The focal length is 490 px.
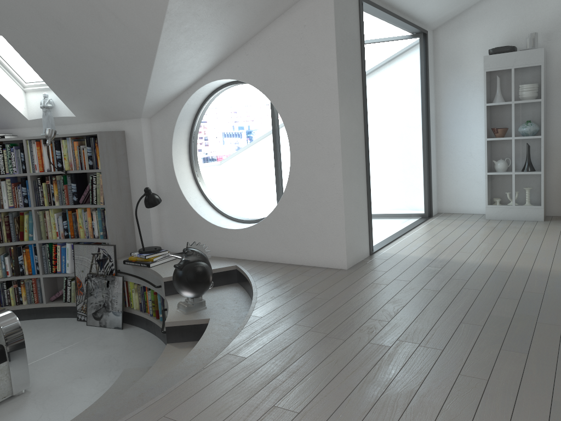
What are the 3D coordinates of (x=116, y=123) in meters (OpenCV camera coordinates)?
(-1.81, -0.80, 5.36)

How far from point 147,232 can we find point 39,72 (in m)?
1.93

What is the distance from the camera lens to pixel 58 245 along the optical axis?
5.42m

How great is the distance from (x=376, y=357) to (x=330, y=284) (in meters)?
1.29

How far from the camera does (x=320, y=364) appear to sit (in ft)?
8.26

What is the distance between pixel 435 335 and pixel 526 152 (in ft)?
84.5

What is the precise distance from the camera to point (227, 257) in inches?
194

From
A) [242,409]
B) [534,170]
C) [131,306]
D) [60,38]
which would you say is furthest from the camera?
[534,170]

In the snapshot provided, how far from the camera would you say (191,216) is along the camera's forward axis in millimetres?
5137

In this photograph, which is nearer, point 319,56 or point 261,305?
point 261,305

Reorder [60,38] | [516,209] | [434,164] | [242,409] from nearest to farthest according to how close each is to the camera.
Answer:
[242,409] < [60,38] < [516,209] < [434,164]

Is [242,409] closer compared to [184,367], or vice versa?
[242,409]

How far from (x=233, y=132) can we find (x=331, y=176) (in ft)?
103

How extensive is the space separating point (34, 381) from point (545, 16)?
259 inches

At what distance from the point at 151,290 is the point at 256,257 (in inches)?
43.3

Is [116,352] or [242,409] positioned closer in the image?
[242,409]

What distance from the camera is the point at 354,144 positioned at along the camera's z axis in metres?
4.34

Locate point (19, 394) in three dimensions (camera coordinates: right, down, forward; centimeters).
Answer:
(-205, 156, 381)

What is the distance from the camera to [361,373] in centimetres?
239

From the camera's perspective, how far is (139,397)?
2.64 metres

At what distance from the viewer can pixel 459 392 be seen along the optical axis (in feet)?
7.10

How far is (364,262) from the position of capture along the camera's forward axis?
441cm

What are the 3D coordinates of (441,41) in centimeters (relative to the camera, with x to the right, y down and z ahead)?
(213, -203, 642)
